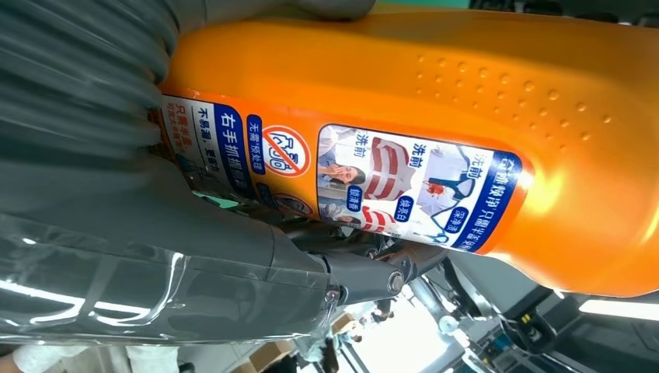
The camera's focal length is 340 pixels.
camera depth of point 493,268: 121.8cm.
